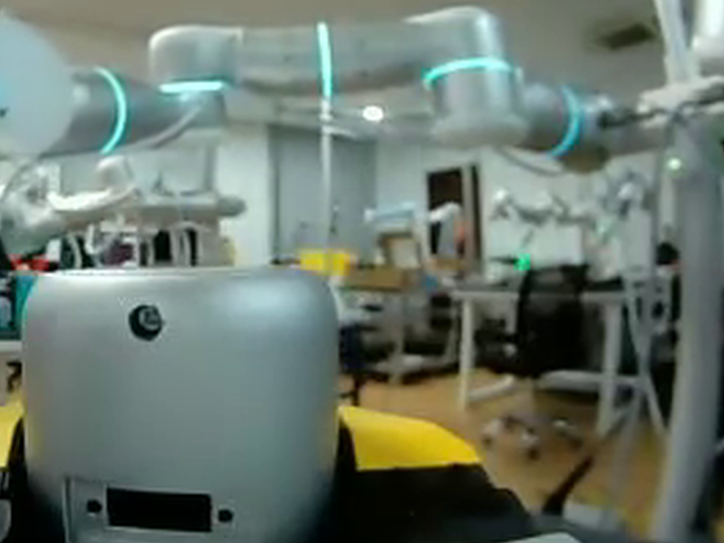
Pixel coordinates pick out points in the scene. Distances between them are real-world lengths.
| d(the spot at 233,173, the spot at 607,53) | 3.5 m |
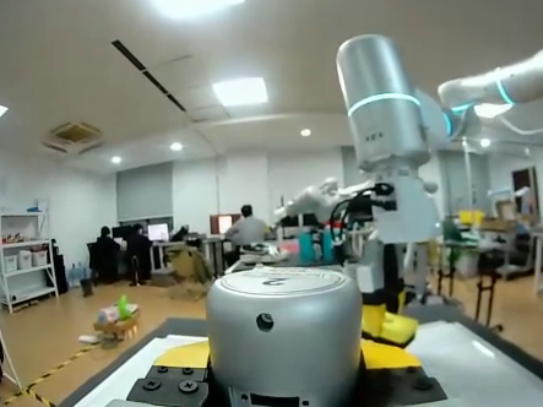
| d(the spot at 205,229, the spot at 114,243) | 1.9 m |
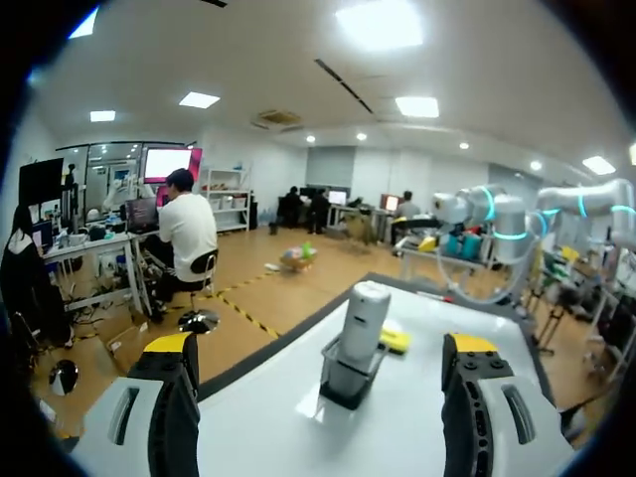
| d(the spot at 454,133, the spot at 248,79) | 3.5 m |
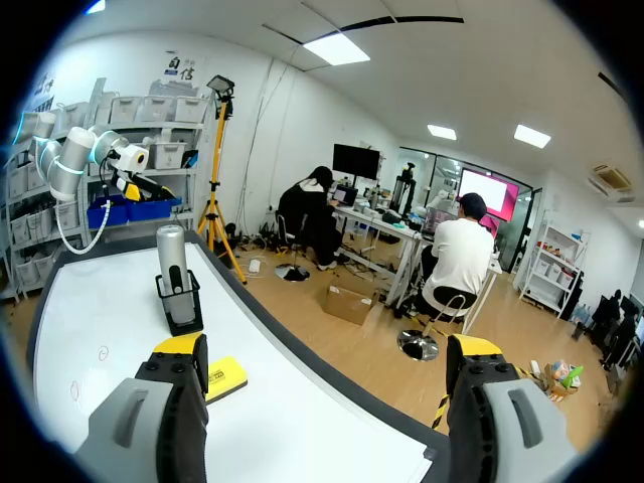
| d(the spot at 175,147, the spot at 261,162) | 1.4 m |
